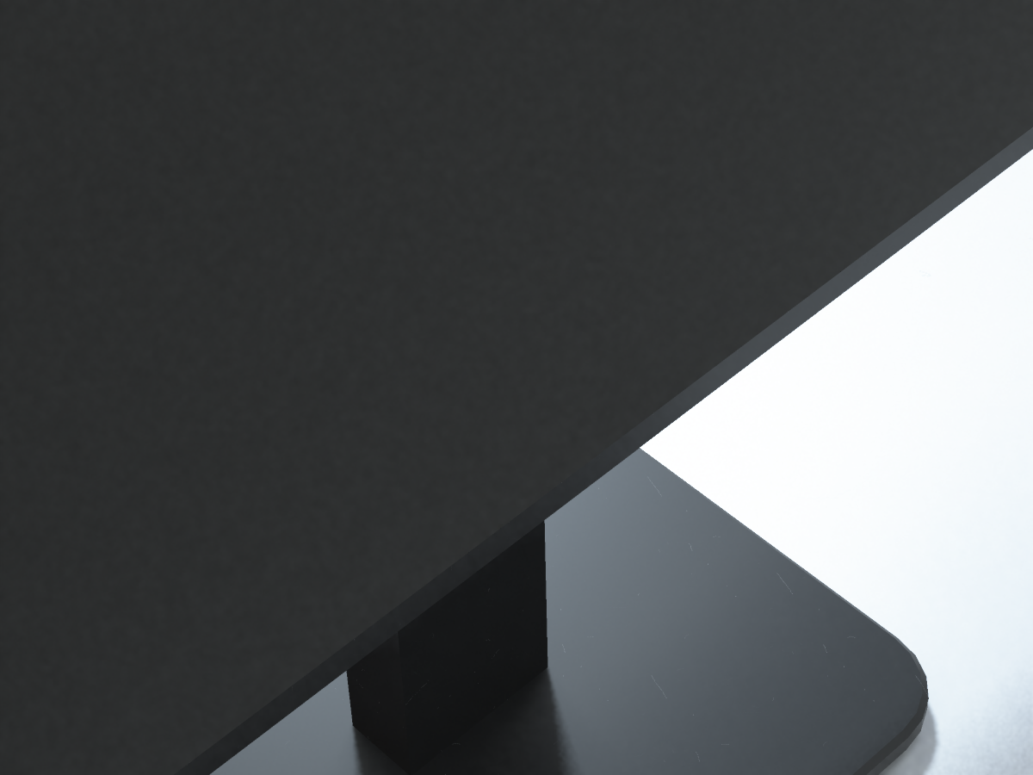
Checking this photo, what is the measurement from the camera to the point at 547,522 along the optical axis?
83.4cm

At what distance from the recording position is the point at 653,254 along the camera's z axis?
69.1 centimetres

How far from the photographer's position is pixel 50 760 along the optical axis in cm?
61.8

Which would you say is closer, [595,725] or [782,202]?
[782,202]

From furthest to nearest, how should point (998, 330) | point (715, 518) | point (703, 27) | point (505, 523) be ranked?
point (998, 330), point (715, 518), point (505, 523), point (703, 27)

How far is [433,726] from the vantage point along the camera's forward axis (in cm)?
76.4

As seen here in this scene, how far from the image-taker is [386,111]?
1.895 ft

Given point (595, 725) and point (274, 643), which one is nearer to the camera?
point (274, 643)

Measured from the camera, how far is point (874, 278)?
917 millimetres

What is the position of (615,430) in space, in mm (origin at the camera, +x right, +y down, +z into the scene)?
(27, 11, 726)

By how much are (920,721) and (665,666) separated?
0.249 ft

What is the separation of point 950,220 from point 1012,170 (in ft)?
0.116

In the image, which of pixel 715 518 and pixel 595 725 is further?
pixel 715 518

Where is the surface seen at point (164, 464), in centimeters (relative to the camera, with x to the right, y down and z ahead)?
(-7.7, 1.7, 58.9)

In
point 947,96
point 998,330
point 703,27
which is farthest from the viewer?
point 998,330

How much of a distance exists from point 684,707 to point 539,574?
0.063 m

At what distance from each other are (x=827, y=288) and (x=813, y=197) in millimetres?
44

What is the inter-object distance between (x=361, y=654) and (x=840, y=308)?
0.910 feet

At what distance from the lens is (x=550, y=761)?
0.773m

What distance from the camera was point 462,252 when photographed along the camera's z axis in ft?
2.060

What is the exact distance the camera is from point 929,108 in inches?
29.82

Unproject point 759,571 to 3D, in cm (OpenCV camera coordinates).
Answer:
(7.4, 5.6, 81.9)

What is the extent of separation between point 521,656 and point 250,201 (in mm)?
255
